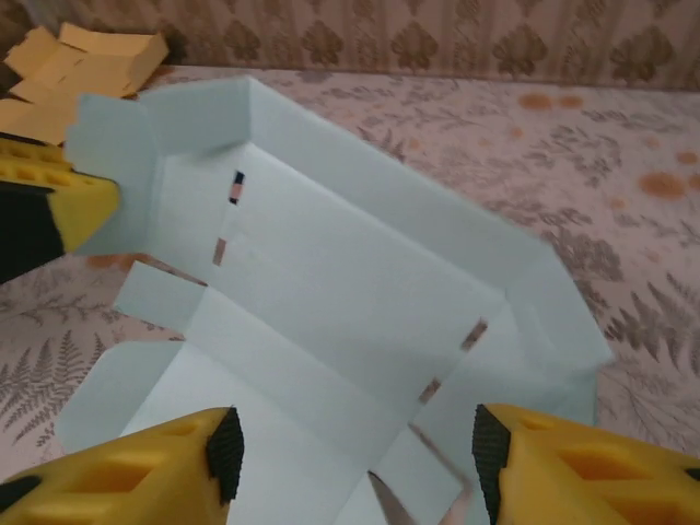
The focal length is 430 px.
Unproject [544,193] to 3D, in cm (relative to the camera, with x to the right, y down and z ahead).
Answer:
(19.3, -7.0, 42.9)

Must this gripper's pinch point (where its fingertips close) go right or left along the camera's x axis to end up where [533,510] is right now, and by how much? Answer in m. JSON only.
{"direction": "right", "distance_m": 0.027}

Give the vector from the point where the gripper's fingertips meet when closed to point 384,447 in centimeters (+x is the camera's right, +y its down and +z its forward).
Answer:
(1.7, 7.5, 15.9)

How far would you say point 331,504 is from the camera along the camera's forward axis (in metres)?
0.264

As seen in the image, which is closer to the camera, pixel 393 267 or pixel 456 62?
pixel 393 267

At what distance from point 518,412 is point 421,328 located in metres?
0.129

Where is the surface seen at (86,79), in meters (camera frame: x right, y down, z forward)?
(-0.444, -0.305, 0.703)

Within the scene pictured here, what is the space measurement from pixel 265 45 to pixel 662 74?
1.818 ft

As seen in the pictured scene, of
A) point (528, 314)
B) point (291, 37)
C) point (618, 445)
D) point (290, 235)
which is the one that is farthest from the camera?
point (291, 37)

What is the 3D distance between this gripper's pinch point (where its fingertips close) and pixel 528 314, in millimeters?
108

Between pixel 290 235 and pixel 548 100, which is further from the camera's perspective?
pixel 548 100

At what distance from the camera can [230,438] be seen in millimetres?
86

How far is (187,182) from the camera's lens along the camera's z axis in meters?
0.232

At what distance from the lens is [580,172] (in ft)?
1.447

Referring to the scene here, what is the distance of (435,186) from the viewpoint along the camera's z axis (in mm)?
170

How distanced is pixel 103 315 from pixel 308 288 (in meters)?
0.275

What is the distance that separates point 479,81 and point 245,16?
1.206 ft

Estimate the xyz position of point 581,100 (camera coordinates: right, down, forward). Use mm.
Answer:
(278, -197, 515)

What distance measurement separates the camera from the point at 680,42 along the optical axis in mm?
492

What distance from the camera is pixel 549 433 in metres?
0.074

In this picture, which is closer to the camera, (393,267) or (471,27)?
(393,267)

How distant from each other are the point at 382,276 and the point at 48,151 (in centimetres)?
18.0

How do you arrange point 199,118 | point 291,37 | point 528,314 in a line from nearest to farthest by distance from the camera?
point 528,314 < point 199,118 < point 291,37

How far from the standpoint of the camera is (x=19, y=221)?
0.613ft

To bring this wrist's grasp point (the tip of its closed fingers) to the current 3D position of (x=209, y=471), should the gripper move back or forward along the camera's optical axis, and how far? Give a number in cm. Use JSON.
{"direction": "back", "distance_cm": 1.9}

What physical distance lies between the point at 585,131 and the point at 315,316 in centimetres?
41.1

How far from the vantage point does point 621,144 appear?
18.01 inches
